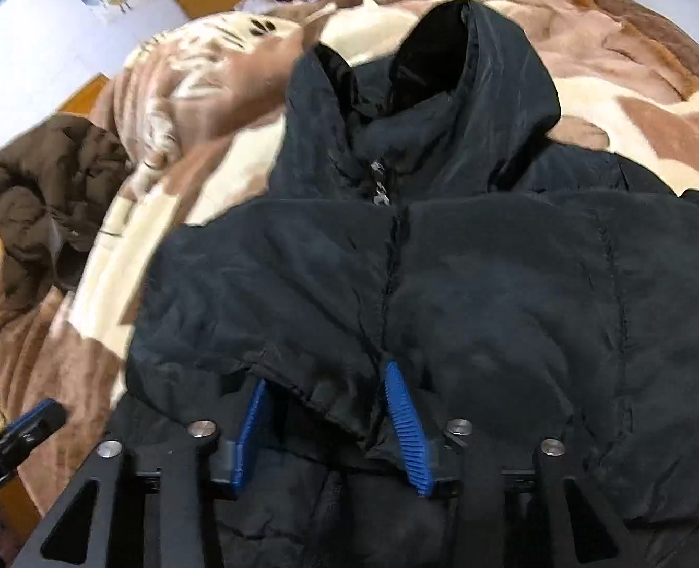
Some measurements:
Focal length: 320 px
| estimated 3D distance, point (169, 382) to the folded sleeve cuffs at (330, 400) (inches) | 5.7 |
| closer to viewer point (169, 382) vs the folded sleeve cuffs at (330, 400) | folded sleeve cuffs at (330, 400) |
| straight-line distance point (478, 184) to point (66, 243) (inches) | 25.2 |
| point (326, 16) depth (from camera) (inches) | 16.9 |
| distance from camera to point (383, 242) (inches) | 6.7 |
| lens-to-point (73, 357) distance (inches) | 13.9 |
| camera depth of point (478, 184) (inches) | 6.9 |
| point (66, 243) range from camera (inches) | 16.3 |
